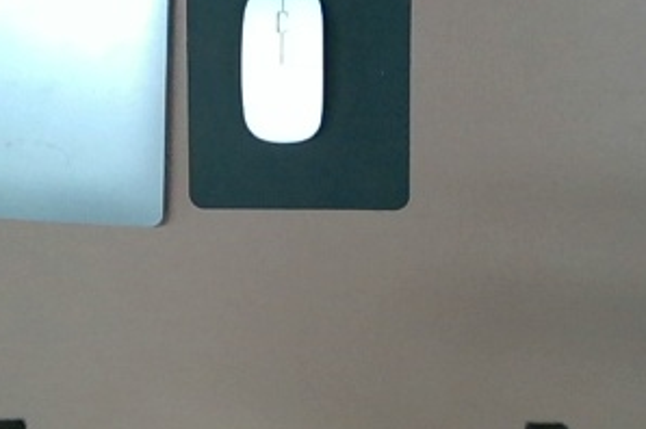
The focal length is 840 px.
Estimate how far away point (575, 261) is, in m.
0.62
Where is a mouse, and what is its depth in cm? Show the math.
Position in the image: (285, 24)
Edge pixels: (241, 62), (324, 62)
Span in the image = 324 − 241 = 83 px
Physical span ≈ 6.0 cm
Depth = focal length × physical span / span in the image = 840 × 6.0 / 83 = 60.7 cm
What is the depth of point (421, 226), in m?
0.63
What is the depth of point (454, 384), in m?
0.64
